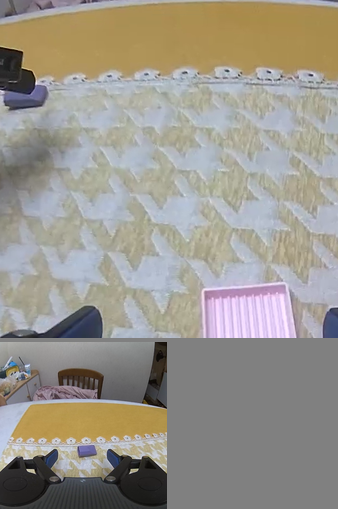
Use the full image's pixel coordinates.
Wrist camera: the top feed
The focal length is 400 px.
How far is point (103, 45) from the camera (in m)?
0.38
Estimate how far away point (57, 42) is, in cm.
39.9
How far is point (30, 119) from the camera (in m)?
0.31
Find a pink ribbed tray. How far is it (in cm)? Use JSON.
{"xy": [250, 329], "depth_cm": 18.5}
